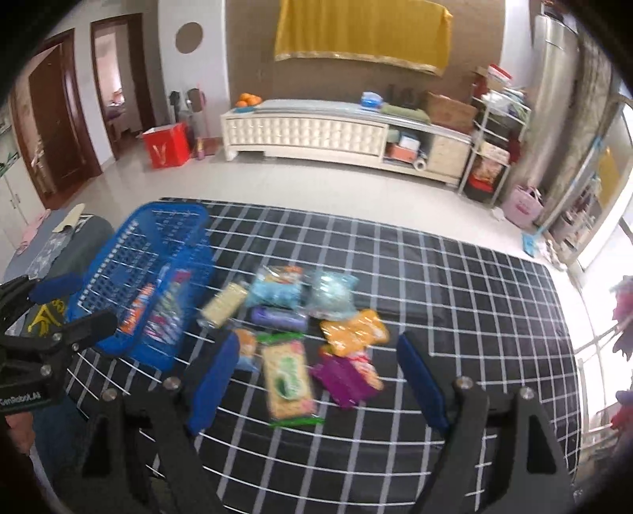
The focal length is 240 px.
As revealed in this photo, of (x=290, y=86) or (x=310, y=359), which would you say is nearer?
(x=310, y=359)

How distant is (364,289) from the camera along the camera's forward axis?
40.4 cm

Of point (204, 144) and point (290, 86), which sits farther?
point (204, 144)

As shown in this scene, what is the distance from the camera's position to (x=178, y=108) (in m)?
1.48

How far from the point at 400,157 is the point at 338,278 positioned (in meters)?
1.35

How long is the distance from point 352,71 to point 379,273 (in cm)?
157.5

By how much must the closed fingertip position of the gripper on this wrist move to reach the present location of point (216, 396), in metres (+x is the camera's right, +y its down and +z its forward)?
(-0.042, 0.015, -0.048)

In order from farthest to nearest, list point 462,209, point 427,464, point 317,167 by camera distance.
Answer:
point 317,167
point 462,209
point 427,464

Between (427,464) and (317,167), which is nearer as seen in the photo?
(427,464)

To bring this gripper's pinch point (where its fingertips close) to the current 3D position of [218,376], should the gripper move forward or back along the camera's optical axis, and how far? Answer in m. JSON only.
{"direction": "back", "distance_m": 0.043}

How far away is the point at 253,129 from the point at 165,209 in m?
1.36

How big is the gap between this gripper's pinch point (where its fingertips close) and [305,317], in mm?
217

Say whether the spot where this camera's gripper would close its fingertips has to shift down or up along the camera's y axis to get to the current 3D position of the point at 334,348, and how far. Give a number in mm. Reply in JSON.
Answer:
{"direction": "down", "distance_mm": 74}

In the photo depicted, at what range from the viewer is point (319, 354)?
328mm

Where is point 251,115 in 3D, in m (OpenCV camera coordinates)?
(-0.435, -1.011, 1.312)

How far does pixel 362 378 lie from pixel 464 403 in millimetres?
256

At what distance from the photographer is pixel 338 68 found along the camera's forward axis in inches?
48.40

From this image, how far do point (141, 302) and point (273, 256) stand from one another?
26.1 centimetres

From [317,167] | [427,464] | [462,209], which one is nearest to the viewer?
[427,464]

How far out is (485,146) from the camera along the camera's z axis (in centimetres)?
108.3

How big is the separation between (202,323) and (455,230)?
4.235 feet

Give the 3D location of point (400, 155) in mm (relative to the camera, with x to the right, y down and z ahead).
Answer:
(531, -736, 1370)

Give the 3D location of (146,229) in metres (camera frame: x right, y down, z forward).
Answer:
(-0.312, -0.072, 0.356)

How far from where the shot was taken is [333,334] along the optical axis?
33.9 cm

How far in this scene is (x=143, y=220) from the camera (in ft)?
1.12

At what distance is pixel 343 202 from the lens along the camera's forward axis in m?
1.28

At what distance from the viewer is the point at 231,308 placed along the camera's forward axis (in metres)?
0.35
